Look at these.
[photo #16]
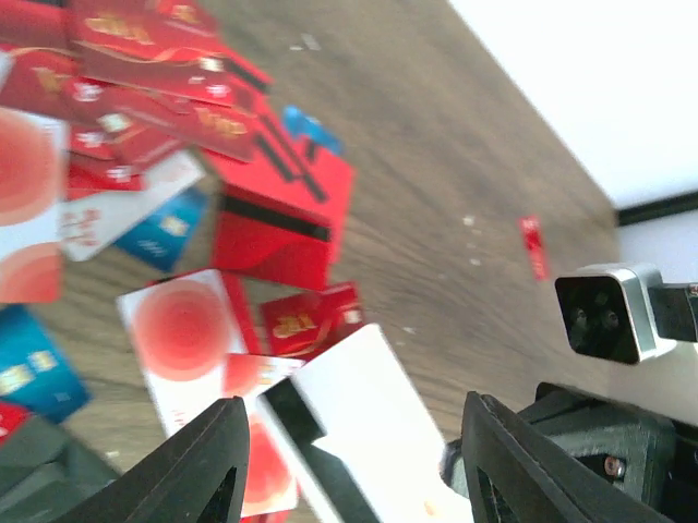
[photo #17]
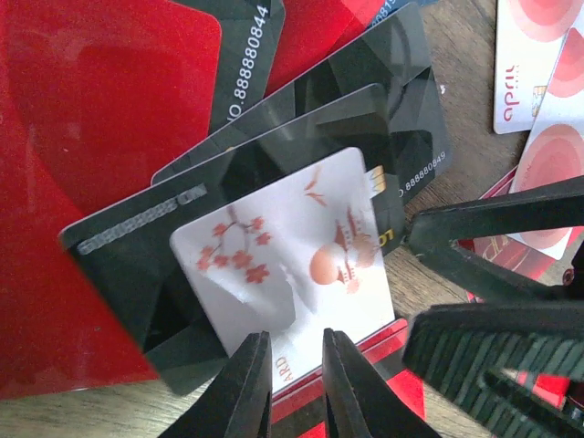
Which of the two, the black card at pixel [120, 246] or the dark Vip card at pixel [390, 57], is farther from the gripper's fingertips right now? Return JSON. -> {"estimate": "dark Vip card"}
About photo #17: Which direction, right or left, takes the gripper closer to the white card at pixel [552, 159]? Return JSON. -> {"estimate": "right"}
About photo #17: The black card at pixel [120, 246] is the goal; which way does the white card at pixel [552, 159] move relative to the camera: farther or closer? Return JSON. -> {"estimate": "closer"}
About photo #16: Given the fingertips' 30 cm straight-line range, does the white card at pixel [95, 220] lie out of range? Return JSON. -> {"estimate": false}
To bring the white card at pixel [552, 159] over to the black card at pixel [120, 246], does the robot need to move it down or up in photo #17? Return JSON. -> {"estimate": "down"}
